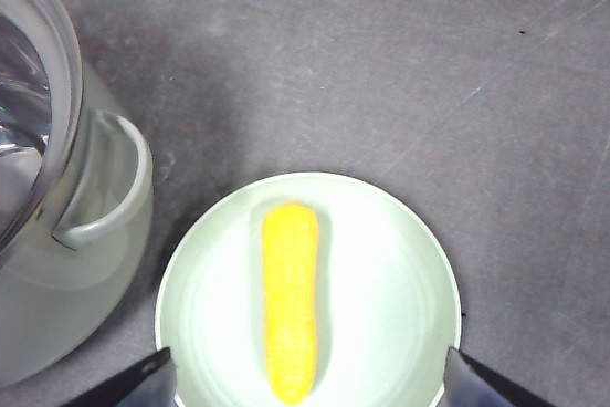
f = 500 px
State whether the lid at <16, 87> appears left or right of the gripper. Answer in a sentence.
In the photo, the lid at <16, 87> is found to the left of the gripper.

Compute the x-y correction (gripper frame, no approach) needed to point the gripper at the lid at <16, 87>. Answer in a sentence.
To line the gripper up with the lid at <16, 87> in its own frame, it should move 20.3 cm to the left and 6.1 cm up.

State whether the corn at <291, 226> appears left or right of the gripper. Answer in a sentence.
In the photo, the corn at <291, 226> is found to the left of the gripper.

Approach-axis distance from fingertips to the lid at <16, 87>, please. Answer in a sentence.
Depth-wise, along the approach, the lid at <16, 87> lies in front of the fingers by 25.2 cm.

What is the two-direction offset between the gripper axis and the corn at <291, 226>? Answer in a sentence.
In the gripper frame, pointing the fingers straight at the corn at <291, 226> calls for a shift of 1.2 cm to the left and 2.4 cm down.

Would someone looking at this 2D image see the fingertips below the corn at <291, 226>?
Yes.

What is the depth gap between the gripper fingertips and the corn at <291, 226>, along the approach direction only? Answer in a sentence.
Counting only the direction the gripper points, the corn at <291, 226> is ahead of the jaw tips by 20.1 cm.

